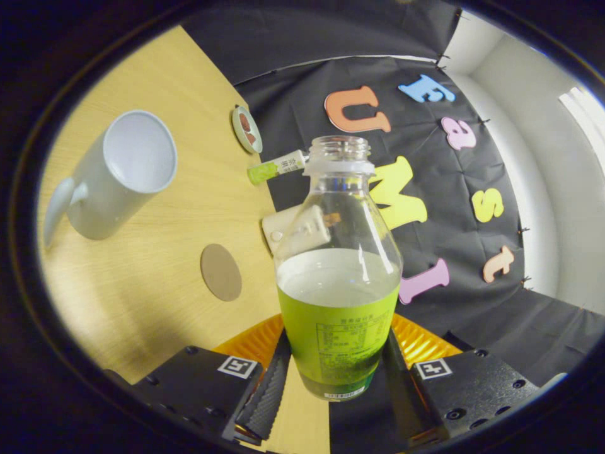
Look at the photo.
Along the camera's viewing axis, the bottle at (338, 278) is 79 millimetres out.
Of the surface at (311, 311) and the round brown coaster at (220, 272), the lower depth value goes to the surface at (311, 311).
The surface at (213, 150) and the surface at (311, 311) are 511 millimetres apart.
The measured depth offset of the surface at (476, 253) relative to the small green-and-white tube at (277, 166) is 200 millimetres.
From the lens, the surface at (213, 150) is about 448 millimetres away.
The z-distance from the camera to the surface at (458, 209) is 770 millimetres.
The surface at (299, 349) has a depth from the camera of 94 millimetres.
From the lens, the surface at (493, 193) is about 744 millimetres away.
